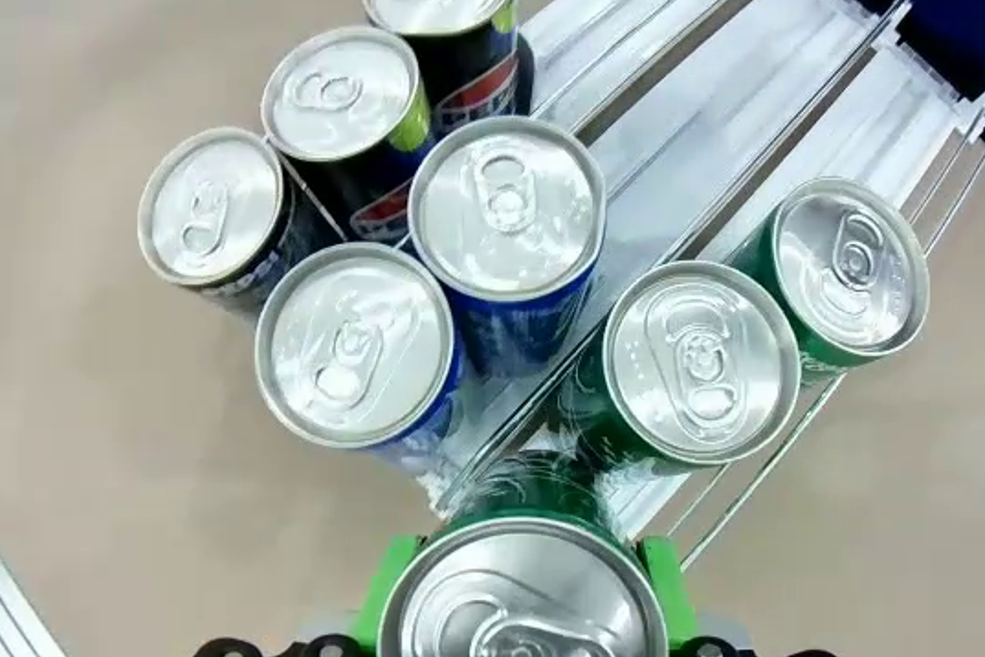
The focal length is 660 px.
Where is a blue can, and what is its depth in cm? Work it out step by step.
Position in the image: (509, 191)
Edge pixels: (440, 279), (605, 194)
Size in pixels = √((605 − 440)² + (279 − 194)²) = 186 px
Physical size ≈ 4.9 cm
Depth = focal length × physical size ÷ size in pixels = 660 × 4.9 ÷ 186 = 17.4 cm
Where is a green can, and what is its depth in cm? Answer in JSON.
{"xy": [839, 259], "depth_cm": 16.5}
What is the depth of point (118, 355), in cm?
30.8
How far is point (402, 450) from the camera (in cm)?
19.1
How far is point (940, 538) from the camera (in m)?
0.29
